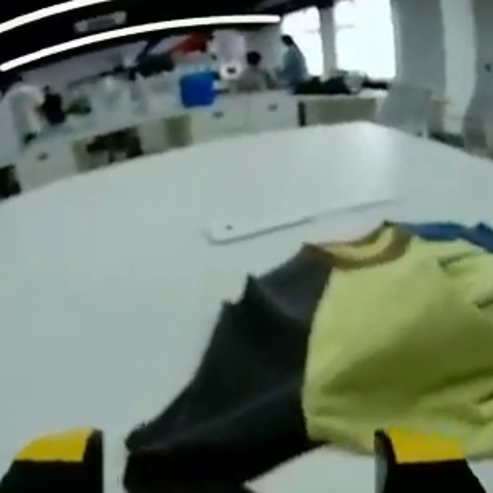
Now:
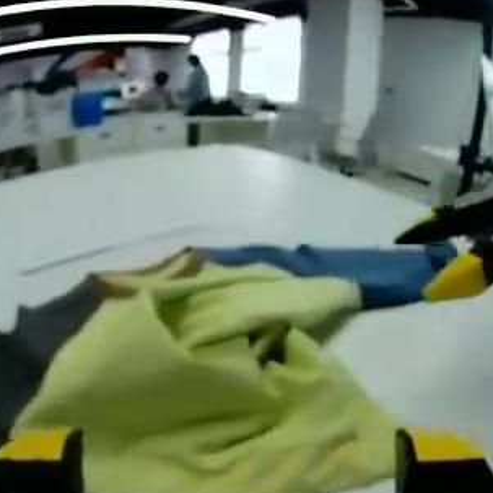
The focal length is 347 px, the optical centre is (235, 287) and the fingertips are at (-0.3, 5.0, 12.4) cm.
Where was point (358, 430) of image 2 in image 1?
out of view
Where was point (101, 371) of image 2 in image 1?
[408, 331]
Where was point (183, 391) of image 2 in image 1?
[465, 348]
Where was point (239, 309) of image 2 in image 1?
[488, 277]
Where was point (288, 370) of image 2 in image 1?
out of view
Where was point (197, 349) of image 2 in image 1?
[480, 309]
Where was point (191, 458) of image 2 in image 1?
[473, 408]
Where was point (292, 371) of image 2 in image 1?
out of view
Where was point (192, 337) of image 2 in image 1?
[467, 300]
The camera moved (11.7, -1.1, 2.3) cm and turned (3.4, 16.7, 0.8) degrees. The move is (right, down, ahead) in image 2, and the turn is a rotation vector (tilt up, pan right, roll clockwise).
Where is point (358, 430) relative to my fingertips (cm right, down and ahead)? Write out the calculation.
Same point in image 1: out of view, so can't triangulate
Estimated depth ≈ 19.7 cm
Right of the camera ≈ 7.8 cm
Down from the camera ≈ 9.1 cm
From the fingertips = (right, down, depth) - fingertips = (7.8, 9.1, 19.7) - (-0.3, 5.0, 12.4) = (8.1, 4.1, 7.3) cm
Between the fingers? no
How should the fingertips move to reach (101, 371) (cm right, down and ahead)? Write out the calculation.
Same point in image 1: (408, 331)
Lens distortion: too large to triangulate
Estimated depth ≈ 17.7 cm
Right of the camera ≈ -7.4 cm
Down from the camera ≈ 4.6 cm
From the fingertips = (right, down, depth) - fingertips = (-7.4, 4.6, 17.7) - (-0.3, 5.0, 12.4) = (-7.1, -0.4, 5.3) cm
Between the fingers? no
